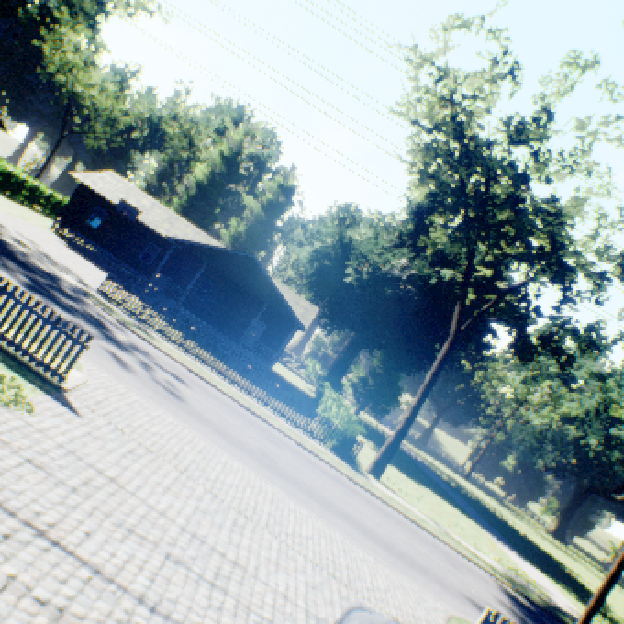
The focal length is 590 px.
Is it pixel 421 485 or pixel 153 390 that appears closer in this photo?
pixel 153 390

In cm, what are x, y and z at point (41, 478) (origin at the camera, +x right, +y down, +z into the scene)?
(-393, 241, 837)

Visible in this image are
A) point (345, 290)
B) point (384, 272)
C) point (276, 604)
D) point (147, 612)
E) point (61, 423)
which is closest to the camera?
point (147, 612)

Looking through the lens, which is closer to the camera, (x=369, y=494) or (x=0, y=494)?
(x=0, y=494)

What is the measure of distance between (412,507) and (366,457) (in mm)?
7840

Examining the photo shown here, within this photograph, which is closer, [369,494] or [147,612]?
[147,612]

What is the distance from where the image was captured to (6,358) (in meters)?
12.0

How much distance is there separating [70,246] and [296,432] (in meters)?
24.9

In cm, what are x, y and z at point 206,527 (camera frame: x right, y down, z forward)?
(-192, 388, 1052)

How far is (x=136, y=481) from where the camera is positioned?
10435 mm

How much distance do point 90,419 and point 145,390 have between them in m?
5.03

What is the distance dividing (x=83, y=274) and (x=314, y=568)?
25.0m

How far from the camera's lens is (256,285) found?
3977 centimetres

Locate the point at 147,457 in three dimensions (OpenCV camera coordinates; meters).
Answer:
(-3.38, 2.99, 11.90)

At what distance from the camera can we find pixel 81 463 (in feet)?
31.8

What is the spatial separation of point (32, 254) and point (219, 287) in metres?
18.8

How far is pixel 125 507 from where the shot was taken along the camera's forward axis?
922cm

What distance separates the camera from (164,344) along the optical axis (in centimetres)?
2650

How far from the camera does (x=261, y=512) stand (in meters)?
13.2

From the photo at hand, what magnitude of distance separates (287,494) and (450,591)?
5.95 meters

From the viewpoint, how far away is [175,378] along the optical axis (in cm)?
2119

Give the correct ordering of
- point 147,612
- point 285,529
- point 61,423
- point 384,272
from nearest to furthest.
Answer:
point 147,612 < point 61,423 < point 285,529 < point 384,272

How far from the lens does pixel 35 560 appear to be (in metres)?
6.57
